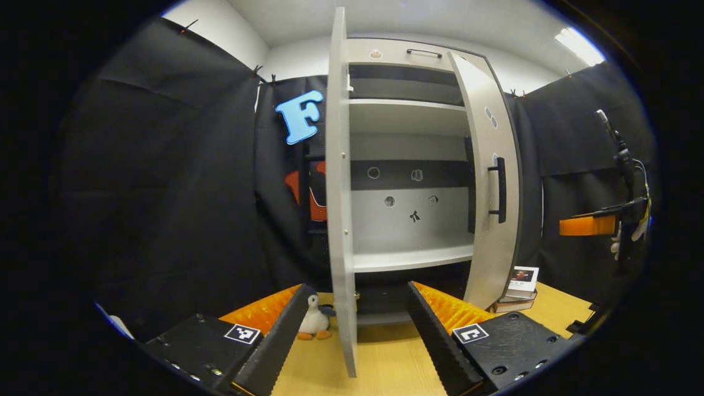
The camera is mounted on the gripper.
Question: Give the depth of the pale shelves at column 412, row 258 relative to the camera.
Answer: From the viewpoint of this photo, the pale shelves at column 412, row 258 is 20.4 inches away.

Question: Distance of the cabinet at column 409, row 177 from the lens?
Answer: From where the picture was taken, the cabinet at column 409, row 177 is about 29.4 inches away.

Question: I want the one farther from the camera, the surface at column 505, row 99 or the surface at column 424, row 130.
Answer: For the surface at column 505, row 99 versus the surface at column 424, row 130, the deeper object is the surface at column 424, row 130.

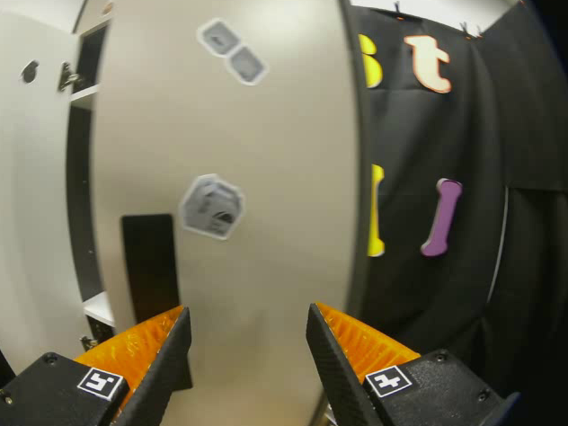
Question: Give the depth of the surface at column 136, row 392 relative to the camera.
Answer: From the viewpoint of this photo, the surface at column 136, row 392 is 2.4 inches away.

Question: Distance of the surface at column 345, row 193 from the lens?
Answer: From where the picture was taken, the surface at column 345, row 193 is about 11.4 inches away.

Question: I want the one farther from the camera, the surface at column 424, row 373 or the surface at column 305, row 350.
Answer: For the surface at column 424, row 373 versus the surface at column 305, row 350, the deeper object is the surface at column 305, row 350.

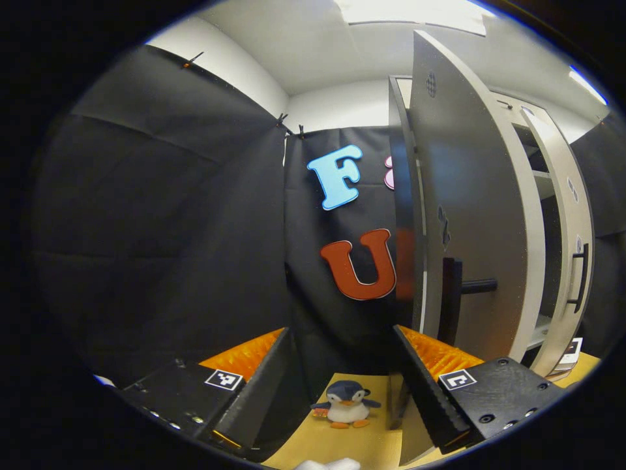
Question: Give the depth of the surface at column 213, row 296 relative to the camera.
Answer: From the viewpoint of this photo, the surface at column 213, row 296 is 24.2 inches away.

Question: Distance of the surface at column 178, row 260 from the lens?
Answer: From where the picture was taken, the surface at column 178, row 260 is about 20.6 inches away.

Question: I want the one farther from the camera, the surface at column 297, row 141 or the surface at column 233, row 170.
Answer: For the surface at column 297, row 141 versus the surface at column 233, row 170, the deeper object is the surface at column 297, row 141.

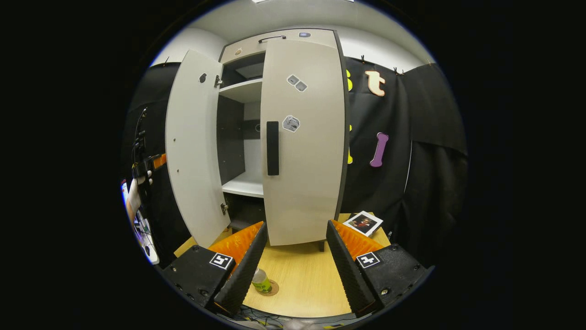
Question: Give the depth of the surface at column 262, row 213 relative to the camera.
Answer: From the viewpoint of this photo, the surface at column 262, row 213 is 26.7 inches away.

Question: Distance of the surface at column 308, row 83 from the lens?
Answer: From where the picture was taken, the surface at column 308, row 83 is about 12.8 inches away.

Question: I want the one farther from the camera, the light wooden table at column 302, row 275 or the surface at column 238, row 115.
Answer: For the light wooden table at column 302, row 275 versus the surface at column 238, row 115, the deeper object is the surface at column 238, row 115.

